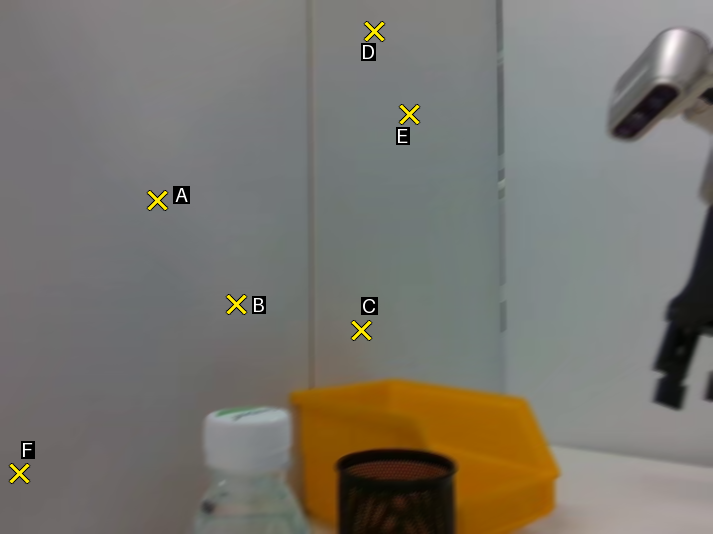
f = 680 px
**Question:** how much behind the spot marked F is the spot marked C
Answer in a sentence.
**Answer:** Relative to the spot marked F, the spot marked C is further back by 28 cm.

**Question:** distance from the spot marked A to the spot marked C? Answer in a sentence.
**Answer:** The spot marked A and the spot marked C sit about 29 cm from each other.

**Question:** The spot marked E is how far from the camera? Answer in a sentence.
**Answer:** The camera's distance to the spot marked E comes out to 84 cm.

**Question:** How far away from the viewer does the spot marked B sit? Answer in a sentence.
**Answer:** The camera's distance to the spot marked B comes out to 63 cm.

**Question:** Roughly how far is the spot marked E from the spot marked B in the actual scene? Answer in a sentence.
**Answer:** The straight-line distance between the spot marked E and the spot marked B is 36 cm.

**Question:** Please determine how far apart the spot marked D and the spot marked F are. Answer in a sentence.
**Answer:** The real-world distance between the spot marked D and the spot marked F is approximately 58 cm.

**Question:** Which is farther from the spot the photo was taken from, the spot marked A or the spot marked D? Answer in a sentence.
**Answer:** Seen from the camera, of the spot marked A and the spot marked D the further one is the spot marked D.

